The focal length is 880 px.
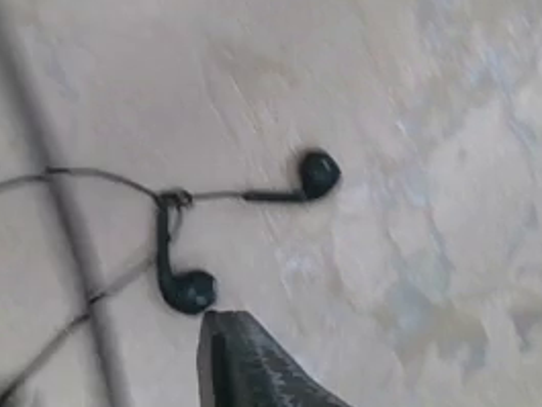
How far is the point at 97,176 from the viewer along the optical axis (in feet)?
0.943

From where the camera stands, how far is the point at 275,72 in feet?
1.049

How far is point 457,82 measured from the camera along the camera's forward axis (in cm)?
35.1

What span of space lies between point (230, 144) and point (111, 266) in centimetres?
6.1

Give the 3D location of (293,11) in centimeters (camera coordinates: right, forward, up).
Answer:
(0.7, 32.6, 7.1)

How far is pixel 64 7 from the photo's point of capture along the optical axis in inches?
11.43

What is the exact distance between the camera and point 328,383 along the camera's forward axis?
313 millimetres

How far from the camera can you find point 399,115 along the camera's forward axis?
0.339 metres

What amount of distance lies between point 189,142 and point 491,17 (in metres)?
0.140

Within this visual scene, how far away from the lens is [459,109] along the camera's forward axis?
0.350 metres

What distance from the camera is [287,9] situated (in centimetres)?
32.5

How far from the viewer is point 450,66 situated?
0.351 m

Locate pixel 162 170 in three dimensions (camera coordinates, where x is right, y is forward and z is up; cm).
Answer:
(-3.8, 29.7, 1.1)

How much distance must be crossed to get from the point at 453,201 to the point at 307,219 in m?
0.061

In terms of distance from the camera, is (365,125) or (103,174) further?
(365,125)

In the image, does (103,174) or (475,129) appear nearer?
(103,174)

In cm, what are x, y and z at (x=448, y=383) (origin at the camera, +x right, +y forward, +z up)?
(6.3, 33.2, -6.5)

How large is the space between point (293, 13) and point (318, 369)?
12.8 centimetres

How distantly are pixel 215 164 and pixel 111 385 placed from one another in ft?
0.271

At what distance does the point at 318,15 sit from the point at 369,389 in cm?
13.7
